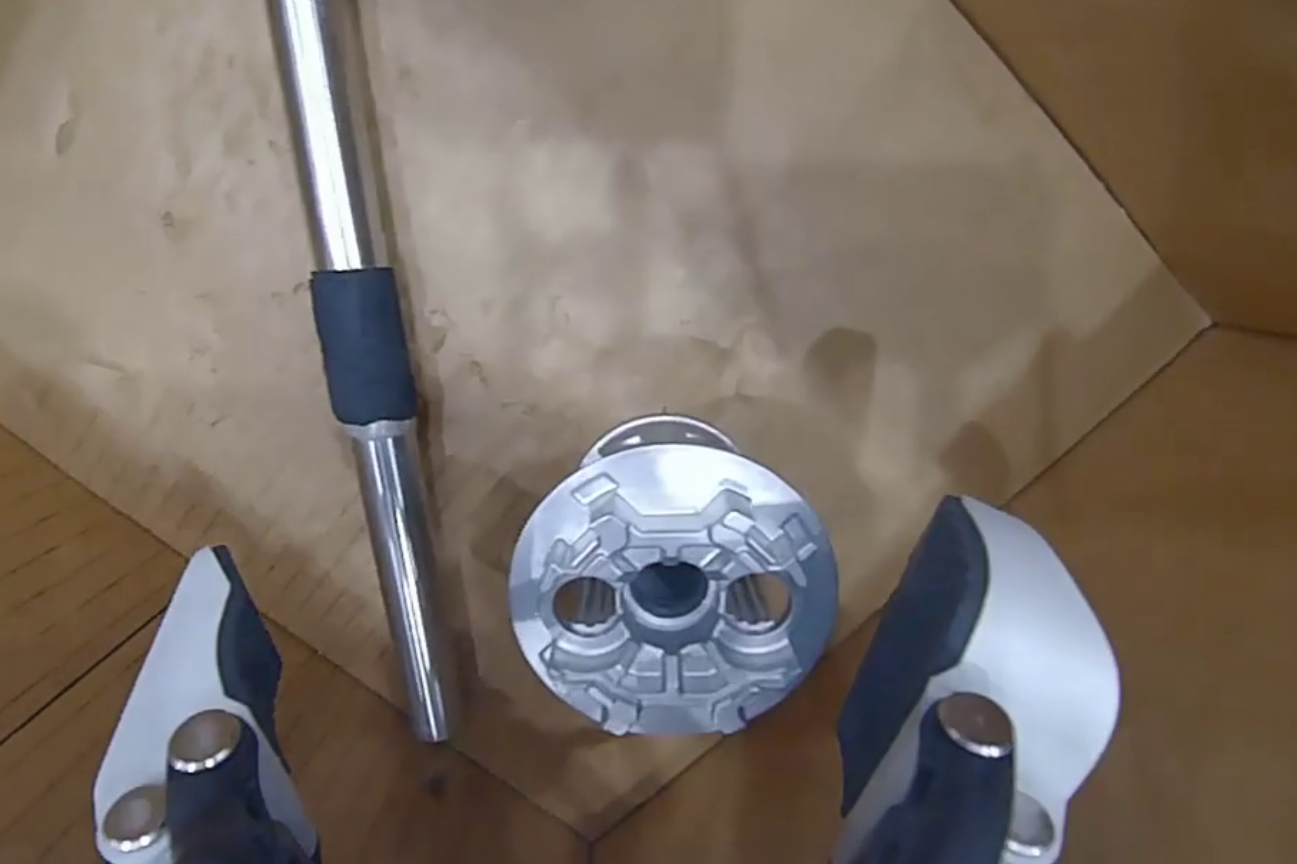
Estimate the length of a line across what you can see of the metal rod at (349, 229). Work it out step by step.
True size: about 1.6 cm
Opposite edges: (311, 236), (386, 223)
Size in pixels = sqrt((386 - 311)^2 + (236 - 223)^2) = 76 px
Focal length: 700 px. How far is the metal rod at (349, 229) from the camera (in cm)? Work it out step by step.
Depth = focal length * true size / size in pixels = 700 * 1.6 / 76 = 14.7 cm
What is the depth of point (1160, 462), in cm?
15.0
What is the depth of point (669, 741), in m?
0.21
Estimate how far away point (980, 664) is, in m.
0.08
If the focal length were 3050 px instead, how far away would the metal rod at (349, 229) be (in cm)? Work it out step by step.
Depth = focal length * true size / size in pixels = 3050 * 1.6 / 76 = 64.2 cm
